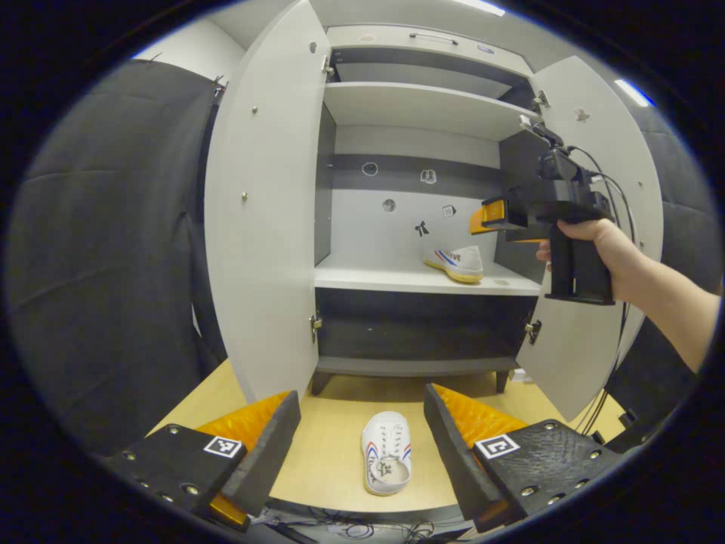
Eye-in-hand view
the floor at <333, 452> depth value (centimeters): 33.6
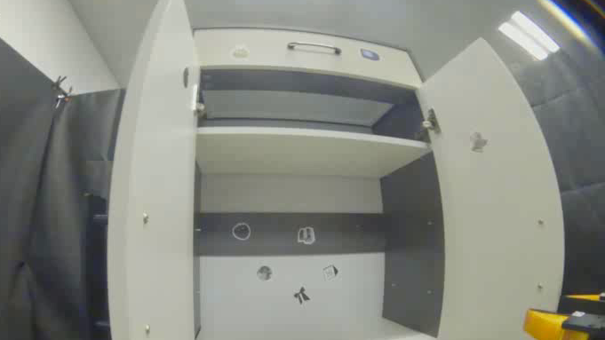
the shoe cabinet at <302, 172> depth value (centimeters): 70.1
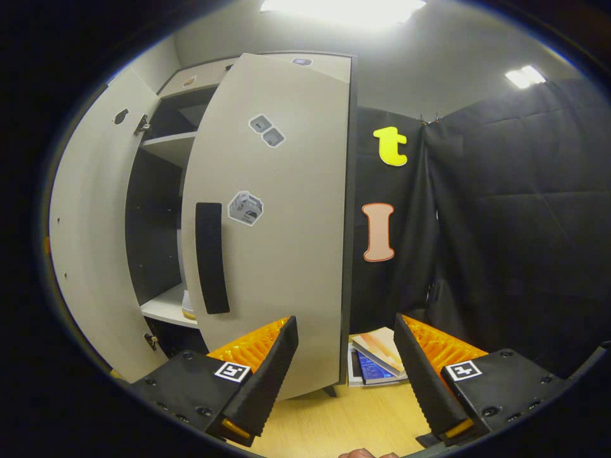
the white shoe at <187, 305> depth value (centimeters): 37.5
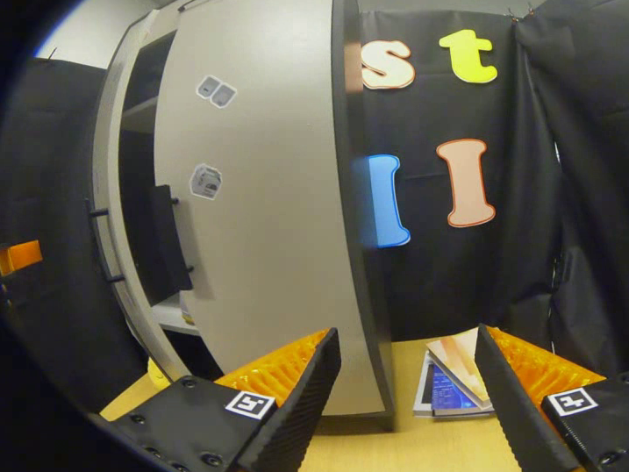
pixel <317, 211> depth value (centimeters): 31.1
